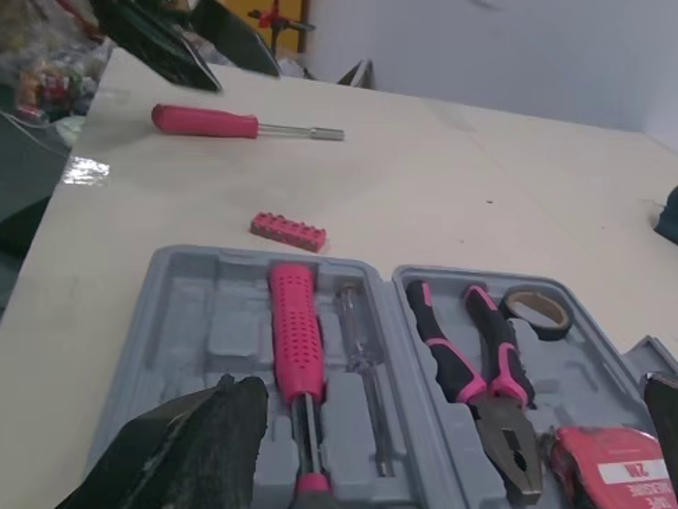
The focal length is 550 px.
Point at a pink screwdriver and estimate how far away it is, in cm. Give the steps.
Position in the image: (177, 120)
Opposite edges: (151, 117), (343, 136)
Apparent span = sqrt((343 - 151)^2 + (136 - 117)^2) = 193 px
Actual span ≈ 17.2 cm
Distance from the camera = focal length * actual span / apparent span = 550 * 17.2 / 193 = 49.0 cm
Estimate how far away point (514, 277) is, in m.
0.350
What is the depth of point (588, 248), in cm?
47.1
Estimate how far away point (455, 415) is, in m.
0.242
